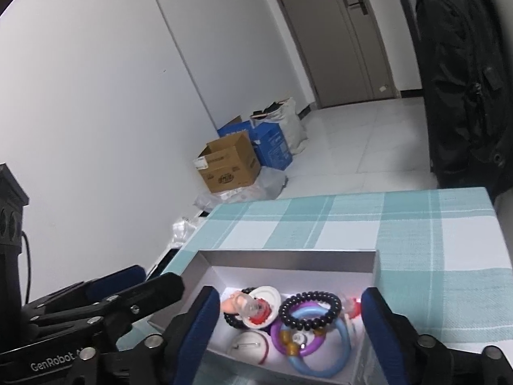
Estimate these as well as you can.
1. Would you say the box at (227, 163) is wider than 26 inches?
No.
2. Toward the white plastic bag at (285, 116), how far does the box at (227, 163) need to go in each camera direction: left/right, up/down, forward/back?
10.4 inches right, then 15.6 inches up, then 13.6 inches forward.
